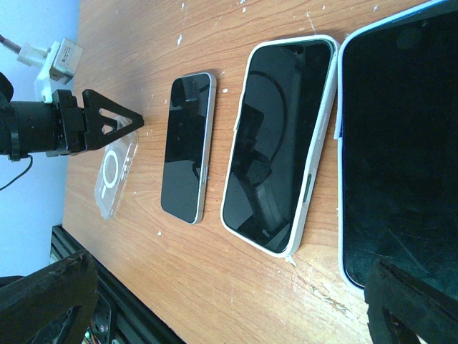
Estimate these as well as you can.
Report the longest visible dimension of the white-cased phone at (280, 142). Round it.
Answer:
~6 in
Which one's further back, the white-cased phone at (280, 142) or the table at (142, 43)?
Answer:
the table
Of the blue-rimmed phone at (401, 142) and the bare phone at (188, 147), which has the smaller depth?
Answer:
the blue-rimmed phone
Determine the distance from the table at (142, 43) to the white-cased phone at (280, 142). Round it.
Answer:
~11 in
